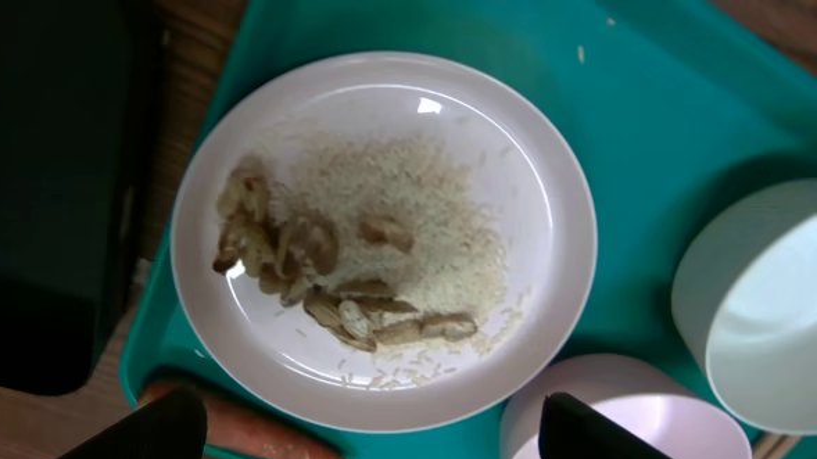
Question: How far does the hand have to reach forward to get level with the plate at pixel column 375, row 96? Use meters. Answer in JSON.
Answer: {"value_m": 0.121}

